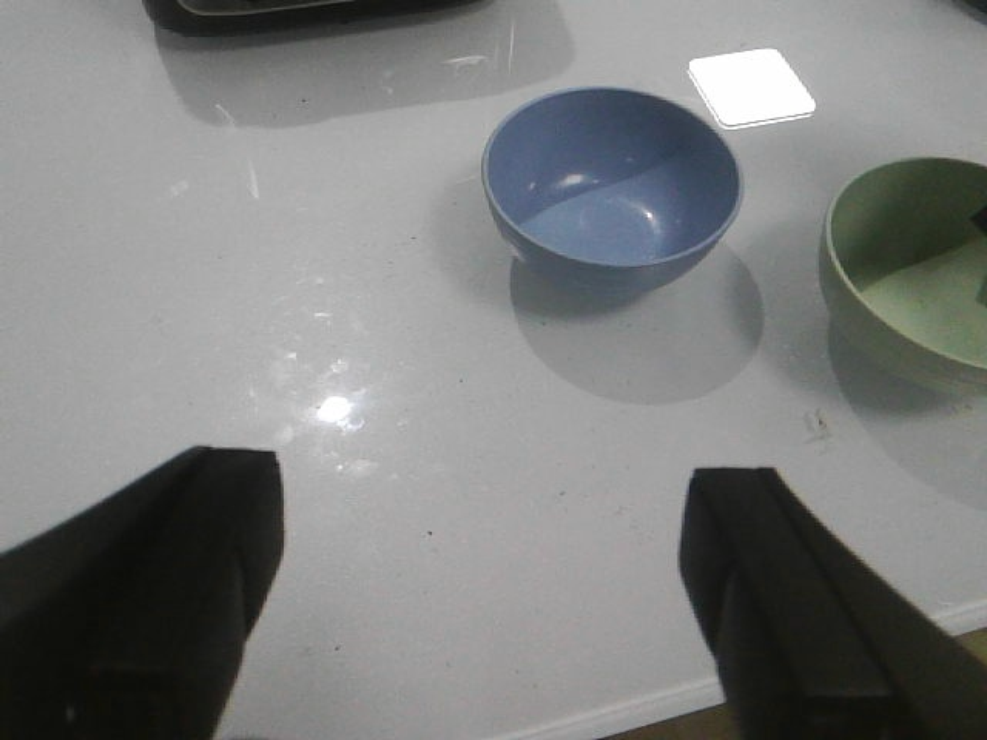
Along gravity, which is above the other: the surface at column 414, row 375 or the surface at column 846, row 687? It's the surface at column 846, row 687.
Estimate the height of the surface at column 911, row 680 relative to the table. Its height is 0.250 m.
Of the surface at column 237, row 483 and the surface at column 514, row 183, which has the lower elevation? The surface at column 514, row 183 is lower.
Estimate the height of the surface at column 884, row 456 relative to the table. It's 0.000 m up.
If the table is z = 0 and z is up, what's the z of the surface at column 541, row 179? It's 0.018 m up.
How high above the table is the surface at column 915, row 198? Its height is 0.038 m.
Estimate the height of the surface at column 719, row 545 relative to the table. It's 0.233 m up.
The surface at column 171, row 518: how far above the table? Its height is 0.237 m.
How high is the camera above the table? The camera is at 0.324 m.
